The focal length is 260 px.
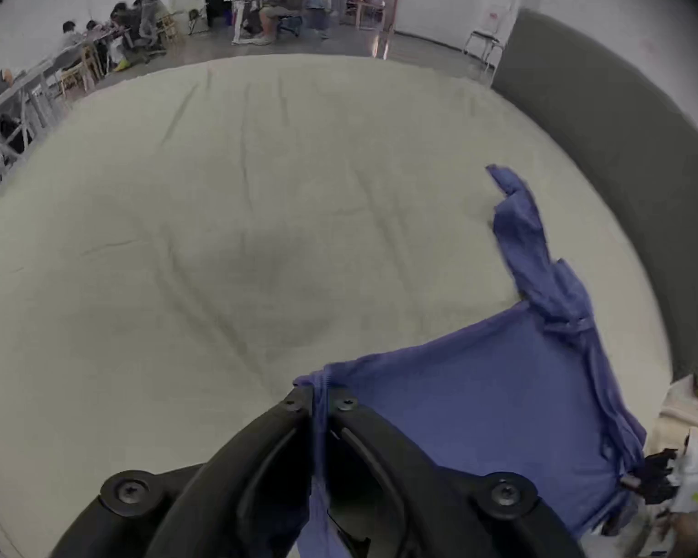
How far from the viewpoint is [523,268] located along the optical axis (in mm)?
335

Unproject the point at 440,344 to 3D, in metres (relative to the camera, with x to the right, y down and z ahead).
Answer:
(0.081, 0.056, 0.215)

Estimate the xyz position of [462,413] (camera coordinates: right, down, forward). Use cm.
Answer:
(9.6, 11.0, 18.6)

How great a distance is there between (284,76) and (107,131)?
1.624 ft

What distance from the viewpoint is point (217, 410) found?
19.4 centimetres

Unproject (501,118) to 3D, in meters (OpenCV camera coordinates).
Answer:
(0.558, -0.552, 0.709)

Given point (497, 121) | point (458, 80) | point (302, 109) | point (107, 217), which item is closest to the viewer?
point (107, 217)

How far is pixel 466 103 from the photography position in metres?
0.692

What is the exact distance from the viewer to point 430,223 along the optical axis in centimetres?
35.1

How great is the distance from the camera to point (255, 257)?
275mm

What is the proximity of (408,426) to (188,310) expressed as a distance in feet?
0.755

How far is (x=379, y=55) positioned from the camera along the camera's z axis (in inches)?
110.23

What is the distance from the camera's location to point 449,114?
58.8cm

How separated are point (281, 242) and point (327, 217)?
0.231 ft

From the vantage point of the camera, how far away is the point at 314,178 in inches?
13.86

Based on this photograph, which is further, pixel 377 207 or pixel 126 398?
pixel 377 207

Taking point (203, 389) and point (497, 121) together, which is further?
point (497, 121)

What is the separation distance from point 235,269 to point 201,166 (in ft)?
0.670

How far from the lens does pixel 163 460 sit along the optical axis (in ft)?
0.513

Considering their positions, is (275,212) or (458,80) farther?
(458,80)

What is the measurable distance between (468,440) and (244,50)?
3.919 meters

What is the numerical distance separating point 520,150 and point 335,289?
2.314ft

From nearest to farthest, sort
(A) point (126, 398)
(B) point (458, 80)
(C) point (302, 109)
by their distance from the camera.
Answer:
(A) point (126, 398), (C) point (302, 109), (B) point (458, 80)
